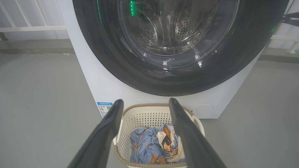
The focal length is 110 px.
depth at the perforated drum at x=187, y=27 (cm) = 35
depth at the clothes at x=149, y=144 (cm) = 42
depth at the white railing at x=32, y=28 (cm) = 92
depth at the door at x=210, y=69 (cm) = 34
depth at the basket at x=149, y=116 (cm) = 51
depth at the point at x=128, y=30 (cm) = 33
